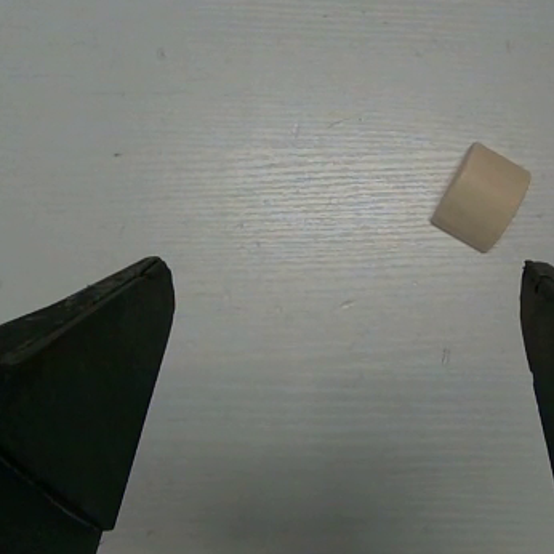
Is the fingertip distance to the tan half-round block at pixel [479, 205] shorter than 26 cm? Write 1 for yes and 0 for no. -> 1
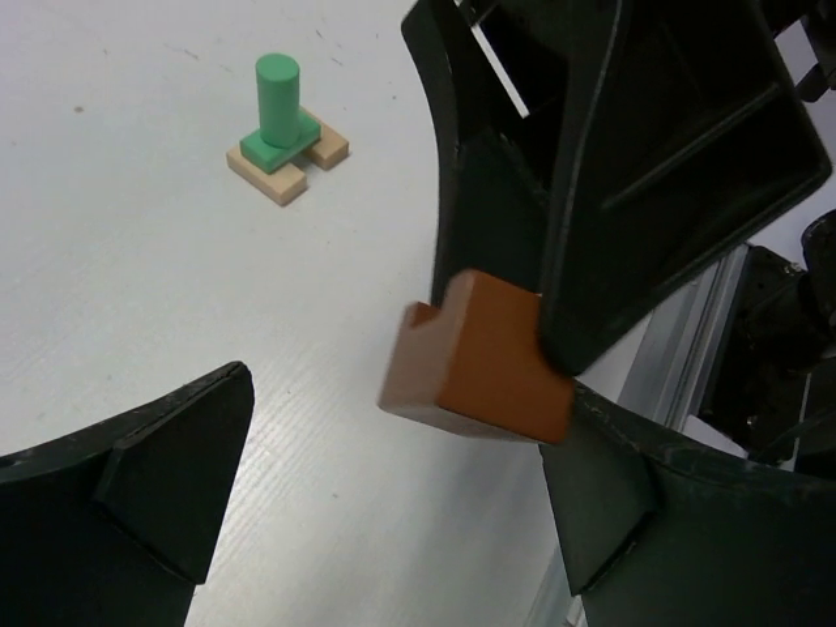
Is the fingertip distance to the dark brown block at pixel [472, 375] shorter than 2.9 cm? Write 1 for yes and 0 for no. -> 0
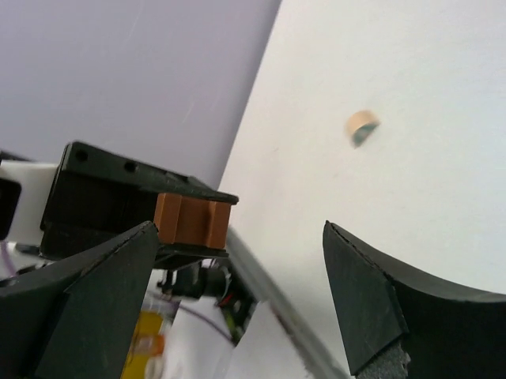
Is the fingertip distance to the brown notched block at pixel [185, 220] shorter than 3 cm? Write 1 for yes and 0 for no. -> 0
